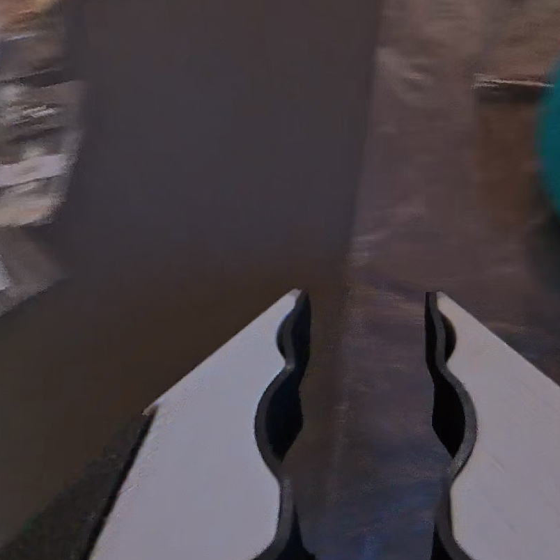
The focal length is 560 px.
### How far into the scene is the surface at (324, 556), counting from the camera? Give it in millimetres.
156 millimetres

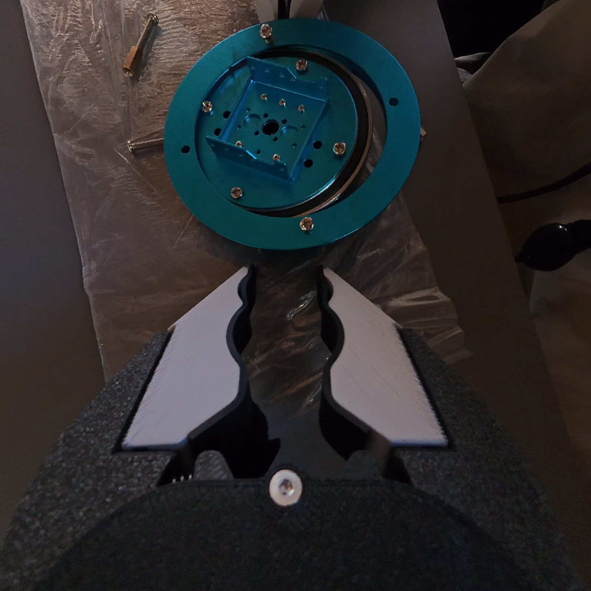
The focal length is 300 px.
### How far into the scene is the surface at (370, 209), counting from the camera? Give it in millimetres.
129 millimetres

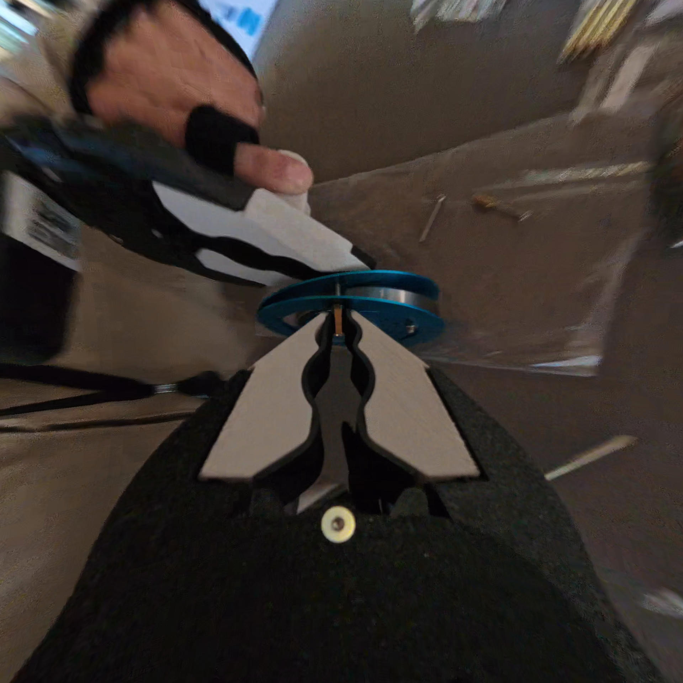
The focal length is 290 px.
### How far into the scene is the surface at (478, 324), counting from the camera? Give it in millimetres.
204 millimetres

